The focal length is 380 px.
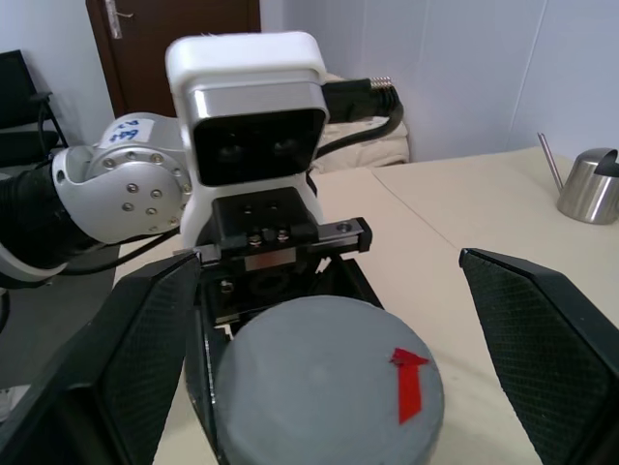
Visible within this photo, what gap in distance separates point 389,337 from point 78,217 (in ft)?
0.586

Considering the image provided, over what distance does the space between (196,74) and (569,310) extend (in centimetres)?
10.1

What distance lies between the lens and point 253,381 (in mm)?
82

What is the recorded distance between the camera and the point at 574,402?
0.061 metres

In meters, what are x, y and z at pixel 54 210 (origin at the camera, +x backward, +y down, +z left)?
(-0.199, -0.010, 0.129)

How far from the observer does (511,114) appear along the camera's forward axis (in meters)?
0.810

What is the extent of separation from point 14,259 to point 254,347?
7.46 inches

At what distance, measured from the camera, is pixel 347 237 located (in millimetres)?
148

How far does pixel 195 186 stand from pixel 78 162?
0.300 feet

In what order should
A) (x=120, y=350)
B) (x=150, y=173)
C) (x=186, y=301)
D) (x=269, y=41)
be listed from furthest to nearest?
1. (x=150, y=173)
2. (x=269, y=41)
3. (x=186, y=301)
4. (x=120, y=350)

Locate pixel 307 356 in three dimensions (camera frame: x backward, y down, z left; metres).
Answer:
(-0.085, 0.028, -0.001)

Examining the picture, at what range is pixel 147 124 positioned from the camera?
20.1 cm

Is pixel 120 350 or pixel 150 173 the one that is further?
pixel 150 173

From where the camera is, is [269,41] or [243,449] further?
[269,41]

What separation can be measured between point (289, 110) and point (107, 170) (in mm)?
124

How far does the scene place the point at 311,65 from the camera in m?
0.113

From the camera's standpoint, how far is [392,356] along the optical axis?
0.086 metres

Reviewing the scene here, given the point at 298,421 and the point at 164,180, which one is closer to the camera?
the point at 298,421

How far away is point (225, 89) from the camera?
0.350 feet

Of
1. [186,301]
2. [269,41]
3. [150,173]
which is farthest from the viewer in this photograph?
[150,173]

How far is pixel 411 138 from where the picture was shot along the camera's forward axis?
1.137 meters

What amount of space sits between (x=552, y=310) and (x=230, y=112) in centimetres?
8.8

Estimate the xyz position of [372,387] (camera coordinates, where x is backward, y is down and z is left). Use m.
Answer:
(-0.079, 0.033, -0.015)
